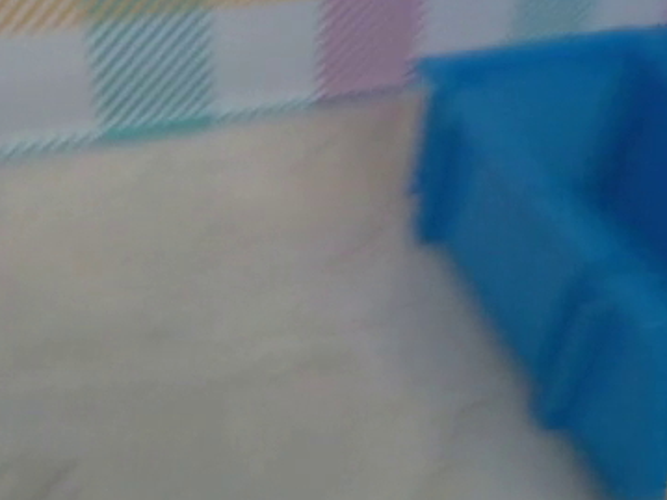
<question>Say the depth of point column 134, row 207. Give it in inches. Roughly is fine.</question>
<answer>About 18 in.</answer>
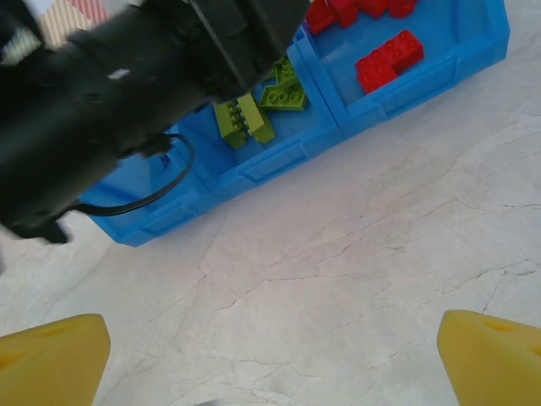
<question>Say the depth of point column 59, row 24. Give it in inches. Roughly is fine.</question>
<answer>About 22 in.</answer>
